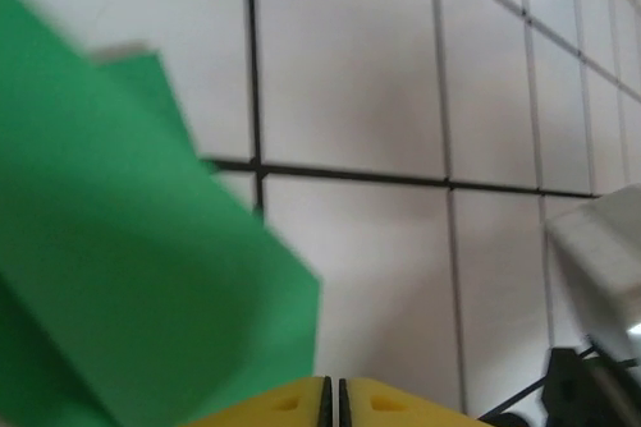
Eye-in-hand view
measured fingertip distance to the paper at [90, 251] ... 5.3 centimetres
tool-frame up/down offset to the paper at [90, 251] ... 2.6 centimetres up
